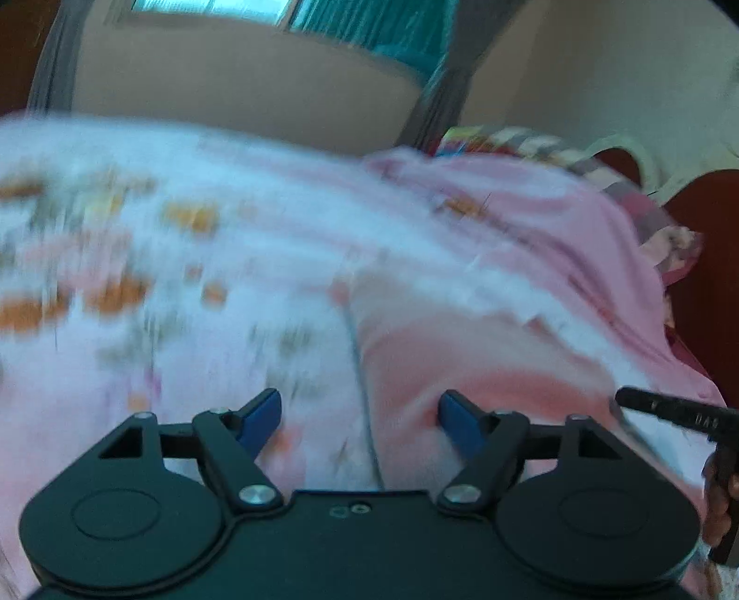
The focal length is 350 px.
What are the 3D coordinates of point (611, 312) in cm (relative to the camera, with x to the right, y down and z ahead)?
(43.1, 1.8, 50.9)

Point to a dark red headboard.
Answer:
[711, 276]

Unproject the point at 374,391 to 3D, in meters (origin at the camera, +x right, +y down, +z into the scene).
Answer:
(0.002, 0.046, 0.173)

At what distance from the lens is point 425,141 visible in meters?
1.468

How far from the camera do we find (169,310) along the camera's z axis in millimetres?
187

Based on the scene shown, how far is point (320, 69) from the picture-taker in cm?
127.9

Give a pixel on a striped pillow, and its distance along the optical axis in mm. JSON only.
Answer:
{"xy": [534, 141], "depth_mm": 763}

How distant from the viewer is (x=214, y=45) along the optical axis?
1.081 meters

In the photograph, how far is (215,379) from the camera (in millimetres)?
160

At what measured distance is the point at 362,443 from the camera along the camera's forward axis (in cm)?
15.9

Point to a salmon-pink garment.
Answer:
[464,360]

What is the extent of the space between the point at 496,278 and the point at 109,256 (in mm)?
446

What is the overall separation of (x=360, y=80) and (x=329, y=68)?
152mm

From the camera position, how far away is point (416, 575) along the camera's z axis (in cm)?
4.0

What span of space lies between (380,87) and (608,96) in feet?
3.342

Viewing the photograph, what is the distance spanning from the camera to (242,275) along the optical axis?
0.826 feet

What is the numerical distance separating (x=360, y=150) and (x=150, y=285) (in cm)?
150.1

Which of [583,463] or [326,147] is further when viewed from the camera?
[326,147]

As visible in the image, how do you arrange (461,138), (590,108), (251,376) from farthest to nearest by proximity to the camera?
(590,108) → (461,138) → (251,376)

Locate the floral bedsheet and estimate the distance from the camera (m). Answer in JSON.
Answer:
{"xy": [184, 323], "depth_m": 0.183}

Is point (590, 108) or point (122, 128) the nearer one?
point (122, 128)
